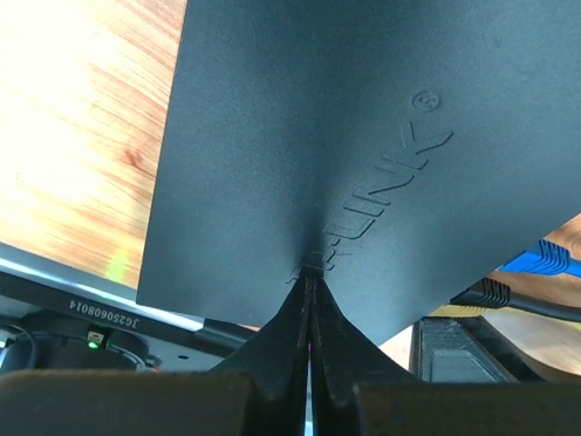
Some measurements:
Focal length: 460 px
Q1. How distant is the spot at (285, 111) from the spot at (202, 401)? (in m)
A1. 0.067

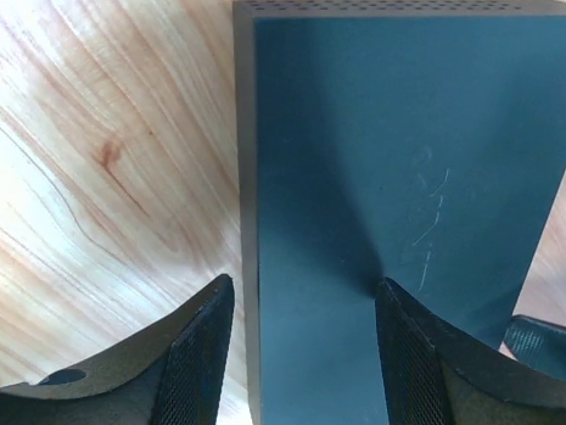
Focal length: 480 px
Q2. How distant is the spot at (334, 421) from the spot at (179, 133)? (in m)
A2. 0.121

